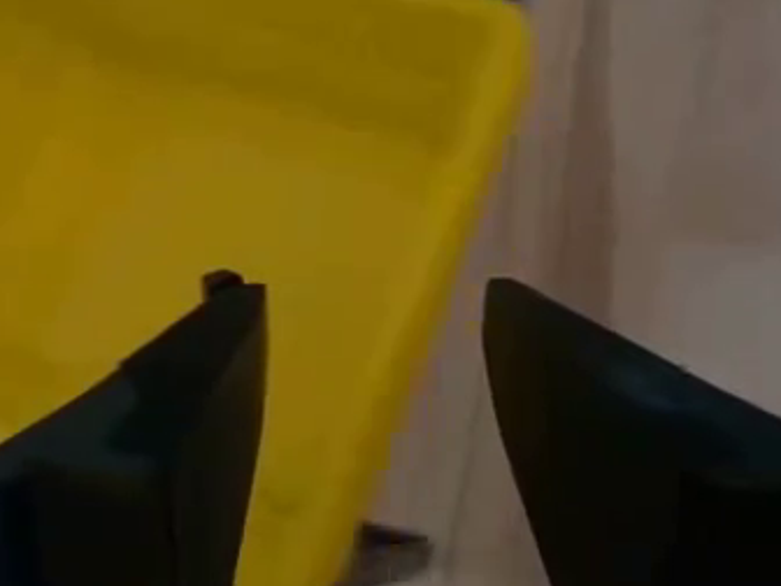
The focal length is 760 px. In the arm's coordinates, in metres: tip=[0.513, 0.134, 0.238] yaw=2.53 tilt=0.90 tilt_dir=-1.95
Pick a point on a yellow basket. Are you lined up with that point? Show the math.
Yellow basket: pixel (142, 108)
Spot straight below the gripper: (513, 509)
Error right in the image: about -0.092 m
Error up in the image: about 0.107 m
Image right, in the arm's axes = (cos(yaw), sin(yaw)) = (cos(2.53), sin(2.53)) = (-0.819, 0.574)
Image up, in the arm's axes = (-sin(yaw), cos(yaw)) = (-0.574, -0.819)
Move = error right * image right + error up * image up = -0.092 * (-0.819, 0.574) + 0.107 * (-0.574, -0.819) = (0.014, -0.140) m
Target = tip + move = (0.513, 0.134) + (0.014, -0.140) = (0.527, -0.006) m
Distance to move = sqrt(0.014^2 + (-0.140)^2) = 0.141 m
Lined up (within 0.02 m)? 0.141 >= 0.02, so no
